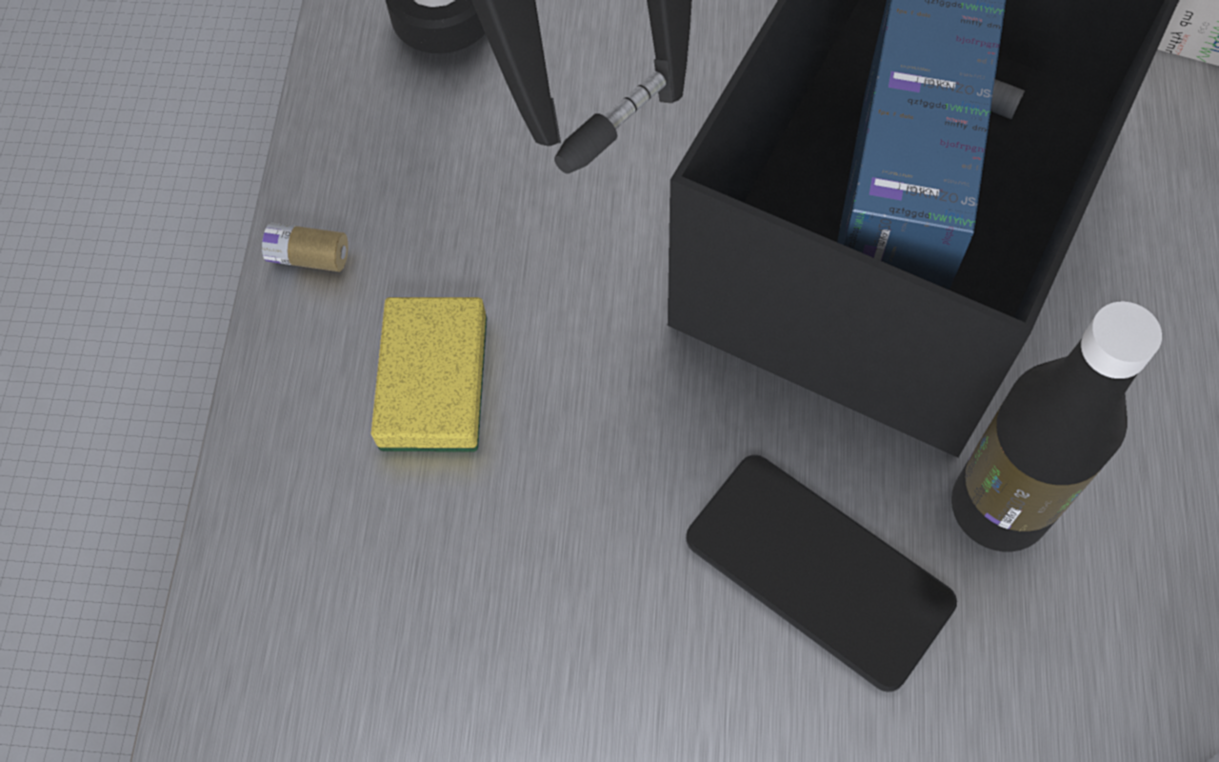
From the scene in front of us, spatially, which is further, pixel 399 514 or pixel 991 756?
pixel 399 514

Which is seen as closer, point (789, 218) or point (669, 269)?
point (669, 269)

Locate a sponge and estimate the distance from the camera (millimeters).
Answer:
(429,374), 809 millimeters

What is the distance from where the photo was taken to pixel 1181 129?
0.897m

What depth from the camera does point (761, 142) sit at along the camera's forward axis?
84.7cm

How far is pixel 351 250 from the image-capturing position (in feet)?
2.879

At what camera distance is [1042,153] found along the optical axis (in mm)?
889

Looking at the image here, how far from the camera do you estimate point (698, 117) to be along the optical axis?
914 mm

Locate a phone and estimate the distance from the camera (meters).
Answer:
(822, 571), 0.767 meters

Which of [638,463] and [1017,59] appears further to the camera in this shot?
[1017,59]

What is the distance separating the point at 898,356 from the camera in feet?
2.404

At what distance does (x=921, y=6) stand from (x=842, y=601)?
1.123 ft

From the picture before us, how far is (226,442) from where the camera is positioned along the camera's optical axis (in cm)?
82.2

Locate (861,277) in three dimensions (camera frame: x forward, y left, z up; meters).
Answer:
(0.682, -0.131, 0.054)

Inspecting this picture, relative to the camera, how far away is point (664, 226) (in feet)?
2.881

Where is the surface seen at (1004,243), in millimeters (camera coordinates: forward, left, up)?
(861, -259, 90)

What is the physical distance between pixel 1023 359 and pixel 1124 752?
9.59 inches

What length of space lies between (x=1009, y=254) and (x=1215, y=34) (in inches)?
8.64

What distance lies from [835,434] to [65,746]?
1.121 m
